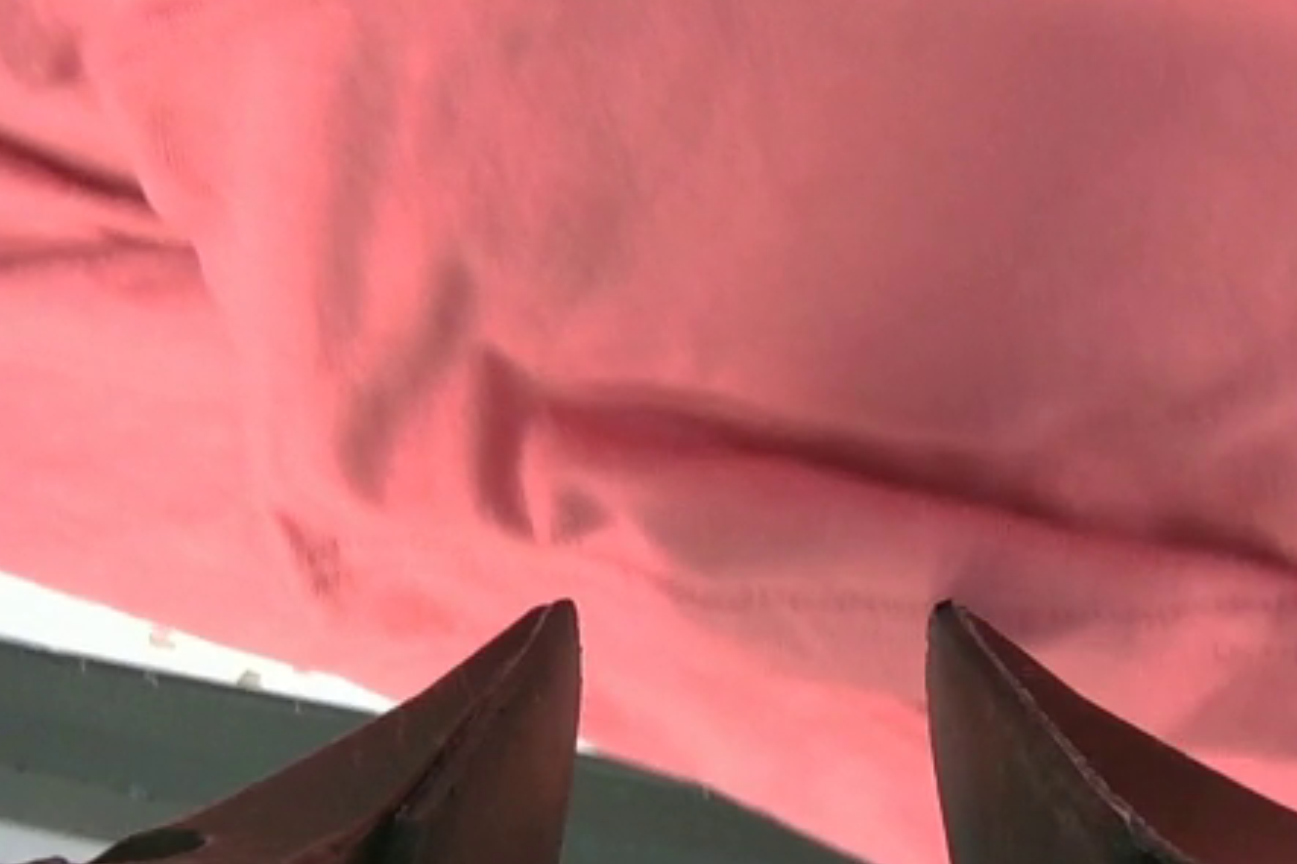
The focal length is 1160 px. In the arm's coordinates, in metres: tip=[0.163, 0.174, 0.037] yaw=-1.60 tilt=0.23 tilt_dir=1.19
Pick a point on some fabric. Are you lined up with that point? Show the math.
Fabric: pixel (759, 215)
Spot straight below the gripper: (774, 548)
Error right in the image ~ -0.003 m
Error up in the image ~ 0.047 m
Image right, in the arm's axes = (cos(yaw), sin(yaw)) = (cos(-1.60), sin(-1.60)) = (-0.029, -1.000)
Image up, in the arm's axes = (-sin(yaw), cos(yaw)) = (1.000, -0.029)
Move = error right * image right + error up * image up = -0.003 * (-0.029, -1.000) + 0.047 * (1.000, -0.029) = (0.047, 0.002) m
Goal = tip + move = (0.163, 0.174) + (0.047, 0.002) = (0.210, 0.176) m
Distance to move = sqrt(0.047**2 + 0.002**2) = 0.047 m
Lined up (within 0.02 m)? 0.047 >= 0.02, so no
